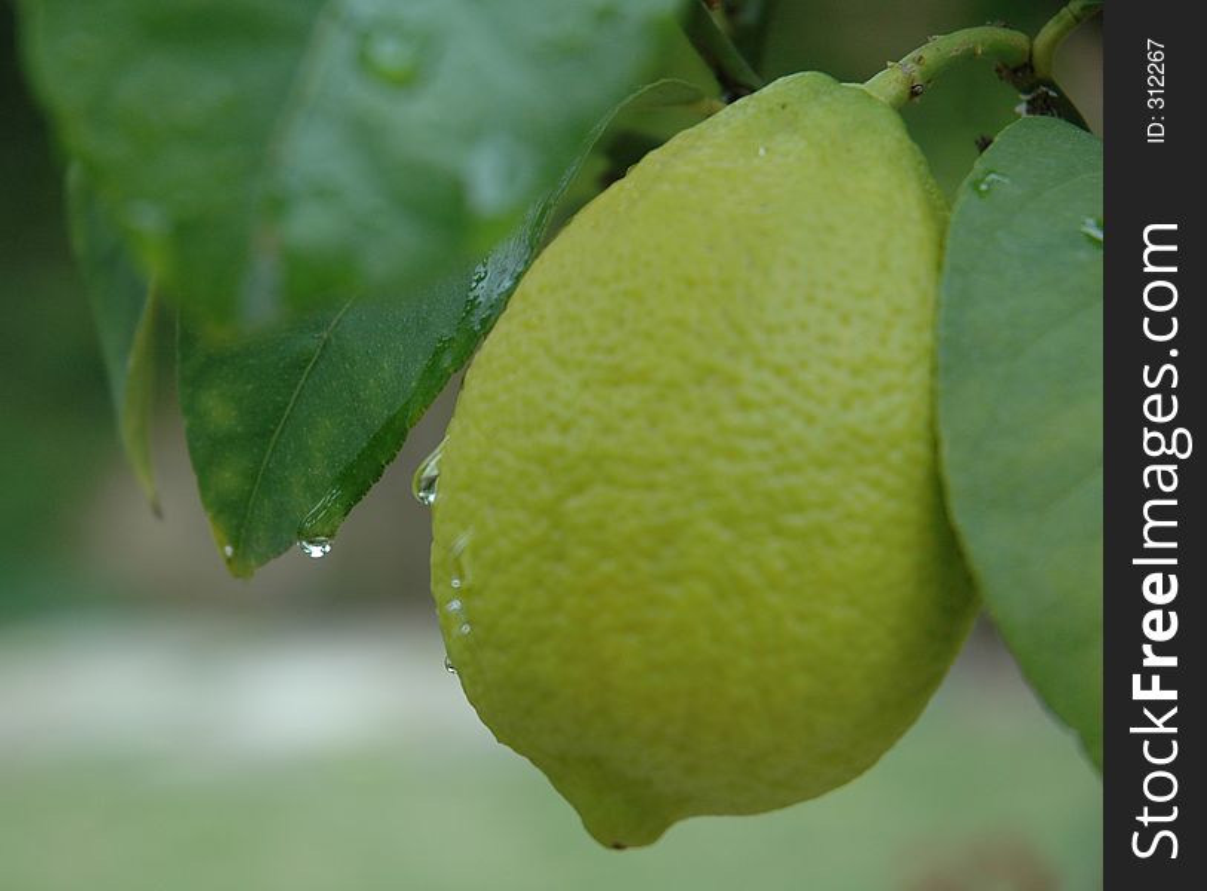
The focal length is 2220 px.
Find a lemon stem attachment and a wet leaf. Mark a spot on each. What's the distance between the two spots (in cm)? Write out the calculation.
Lemon stem attachment: at (947, 55), depth ~ 26.7 cm
Wet leaf: at (1032, 403), depth ~ 22.6 cm
Gap across the image ~ 4.3 cm
Depth gap = 26.7 - 22.6 = 4.1 cm
Distance = sqrt(gap across the image**2 + depth gap**2) = sqrt(4.3**2 + 4.1**2) = 5.9 cm
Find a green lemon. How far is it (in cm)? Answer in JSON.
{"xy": [711, 477], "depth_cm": 22.6}
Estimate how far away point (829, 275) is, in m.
0.232
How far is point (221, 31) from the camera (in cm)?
19.9
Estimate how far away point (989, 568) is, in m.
0.222
